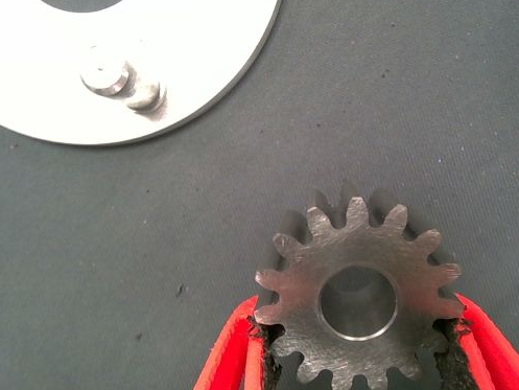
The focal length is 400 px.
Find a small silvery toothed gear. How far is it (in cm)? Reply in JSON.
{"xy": [375, 285], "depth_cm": 8.9}
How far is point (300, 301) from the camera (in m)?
0.078
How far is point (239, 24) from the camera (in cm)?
13.4
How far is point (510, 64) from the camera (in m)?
0.142
